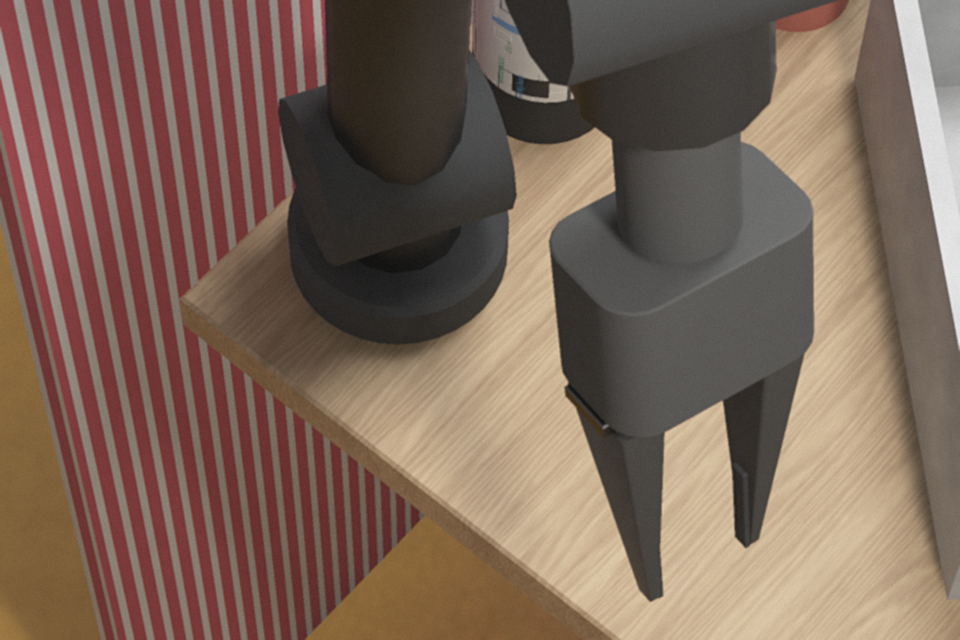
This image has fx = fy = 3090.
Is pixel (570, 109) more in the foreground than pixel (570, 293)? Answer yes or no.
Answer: No
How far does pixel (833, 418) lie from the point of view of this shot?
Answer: 1.52 m
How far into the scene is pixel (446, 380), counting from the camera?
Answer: 1.53 m
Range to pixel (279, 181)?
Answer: 1.84 m
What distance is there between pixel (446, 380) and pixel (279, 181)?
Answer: 0.34 m
